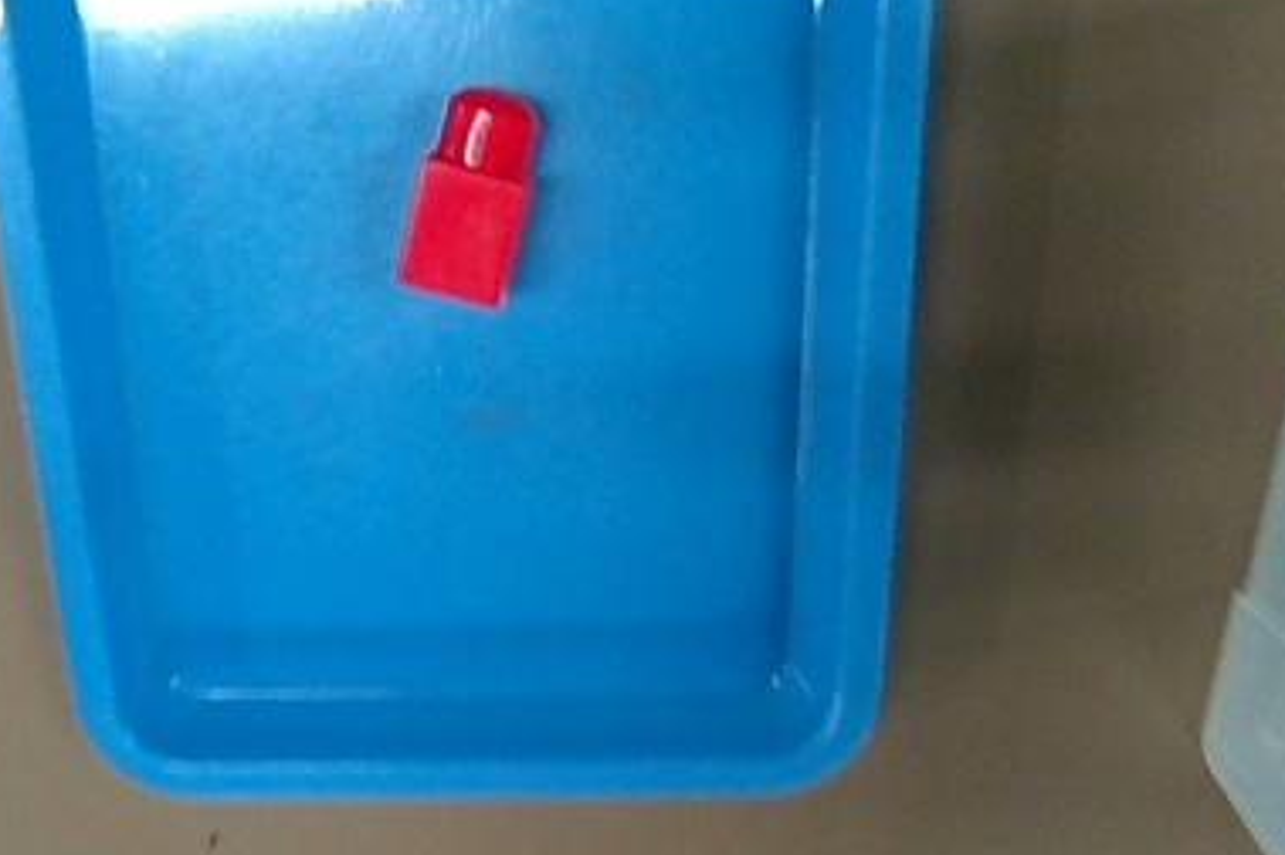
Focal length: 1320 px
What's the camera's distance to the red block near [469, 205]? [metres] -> 0.367 m
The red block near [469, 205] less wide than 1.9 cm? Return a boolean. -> false
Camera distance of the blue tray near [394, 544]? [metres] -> 0.437 m
